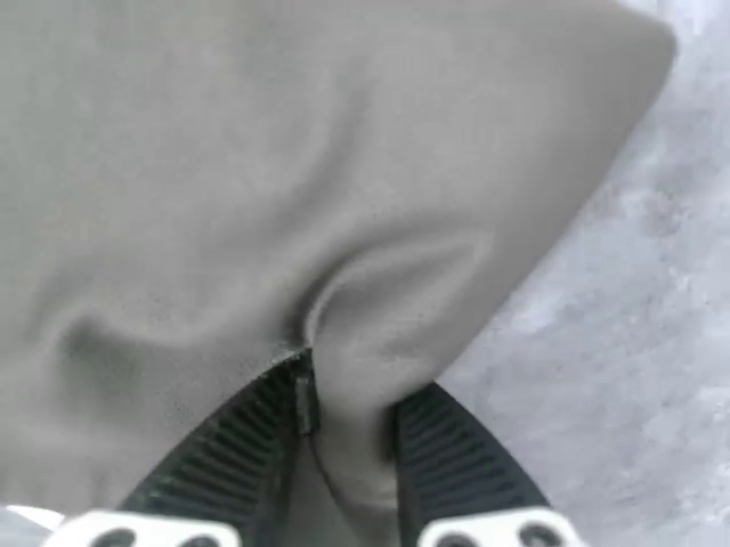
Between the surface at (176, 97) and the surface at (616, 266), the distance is 4in.
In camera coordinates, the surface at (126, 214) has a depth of 5in.
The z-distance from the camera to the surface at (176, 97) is 4in.
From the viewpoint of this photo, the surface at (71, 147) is 4in away.
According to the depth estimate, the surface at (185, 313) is 5in from the camera.
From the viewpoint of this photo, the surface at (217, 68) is 4in away.
